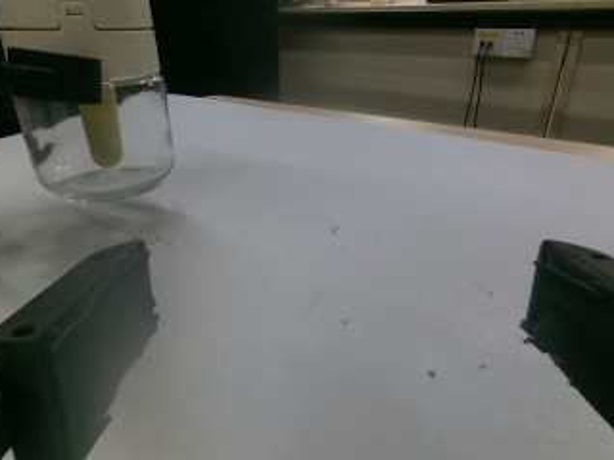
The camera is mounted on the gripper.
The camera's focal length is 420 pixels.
Check which of pixel (221, 317) and pixel (246, 45) is farther from the camera.
[a] pixel (246, 45)
[b] pixel (221, 317)
Answer:
[a] pixel (246, 45)
Which lies at the greater depth: pixel (75, 135) or pixel (505, 441)?
[a] pixel (505, 441)
[b] pixel (75, 135)
Answer:
[b] pixel (75, 135)
am i right that pixel (48, 54) is further from camera than pixel (188, 48)
[a] No
[b] Yes
Answer:
[a] No
